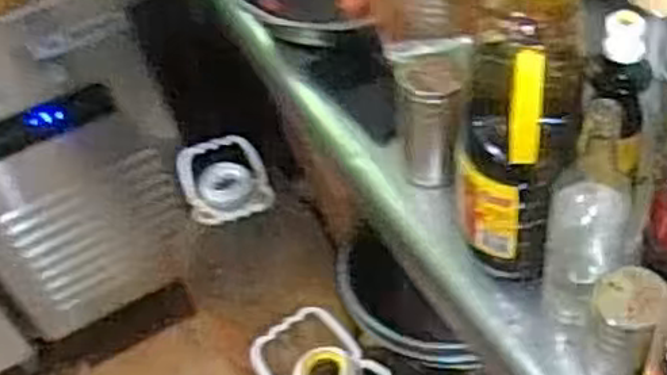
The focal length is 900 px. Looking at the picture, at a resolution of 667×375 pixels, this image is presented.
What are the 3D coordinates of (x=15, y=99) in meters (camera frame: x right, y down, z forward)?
(-0.410, -0.117, 1.310)

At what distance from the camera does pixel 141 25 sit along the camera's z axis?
1.357 m

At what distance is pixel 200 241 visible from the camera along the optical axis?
156.1 cm

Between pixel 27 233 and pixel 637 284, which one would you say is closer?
pixel 637 284

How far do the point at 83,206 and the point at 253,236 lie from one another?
26.0 centimetres

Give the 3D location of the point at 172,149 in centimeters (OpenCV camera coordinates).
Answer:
(-23.5, -5.8, 144.5)

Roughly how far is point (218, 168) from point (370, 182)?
46.8 cm

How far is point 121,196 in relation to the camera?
1492 mm

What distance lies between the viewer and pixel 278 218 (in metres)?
1.631

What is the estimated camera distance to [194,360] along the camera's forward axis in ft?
5.342

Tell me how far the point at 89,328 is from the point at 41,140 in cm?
41.7

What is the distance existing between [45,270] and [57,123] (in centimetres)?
28.5

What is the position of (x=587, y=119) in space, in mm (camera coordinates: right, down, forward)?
(195, -52, 670)

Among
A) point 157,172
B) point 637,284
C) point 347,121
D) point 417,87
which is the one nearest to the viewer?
point 637,284

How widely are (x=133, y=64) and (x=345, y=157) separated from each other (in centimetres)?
44.0

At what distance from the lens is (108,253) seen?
1.562 metres

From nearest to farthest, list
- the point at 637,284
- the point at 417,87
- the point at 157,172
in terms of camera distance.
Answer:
the point at 637,284
the point at 417,87
the point at 157,172

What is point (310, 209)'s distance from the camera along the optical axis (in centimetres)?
164.4

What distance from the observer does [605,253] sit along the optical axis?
2.545 ft

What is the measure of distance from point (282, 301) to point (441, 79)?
0.814 metres

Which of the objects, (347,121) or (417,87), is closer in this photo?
(417,87)

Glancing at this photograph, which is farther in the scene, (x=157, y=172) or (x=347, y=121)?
(x=157, y=172)

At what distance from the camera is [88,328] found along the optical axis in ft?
5.430
